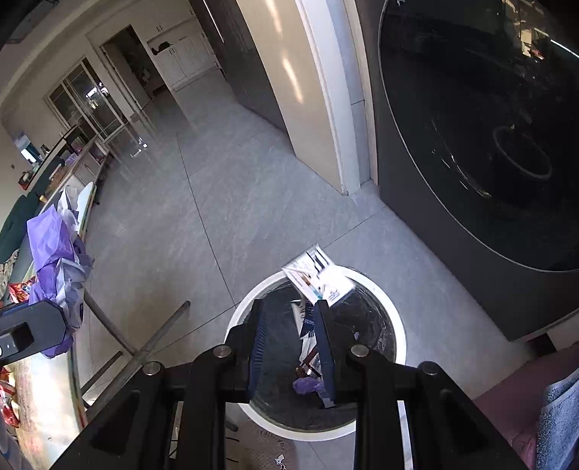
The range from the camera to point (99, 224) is 1271 mm.
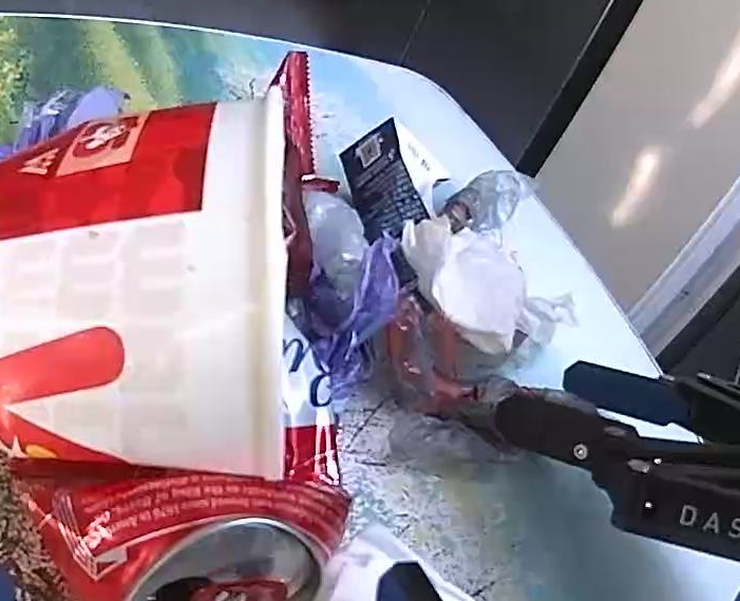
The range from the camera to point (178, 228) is 131 mm.
